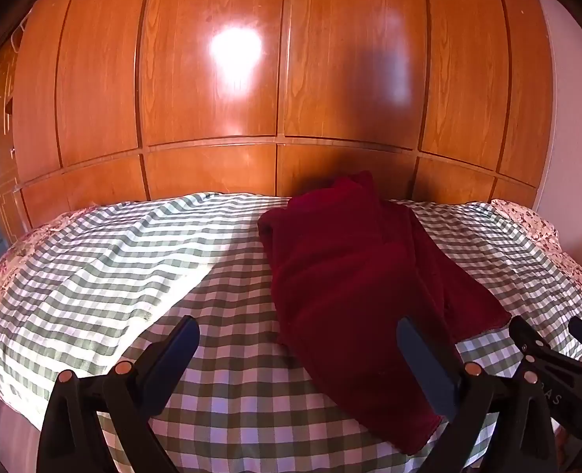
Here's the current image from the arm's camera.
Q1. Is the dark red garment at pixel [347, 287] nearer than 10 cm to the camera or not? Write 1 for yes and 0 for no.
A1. 0

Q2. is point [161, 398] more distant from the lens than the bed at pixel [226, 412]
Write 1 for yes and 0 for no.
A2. 0

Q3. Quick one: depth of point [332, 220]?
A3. 35.6 cm.

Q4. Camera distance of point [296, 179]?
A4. 64.6 cm.

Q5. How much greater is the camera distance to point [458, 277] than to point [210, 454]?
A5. 19.0 cm.

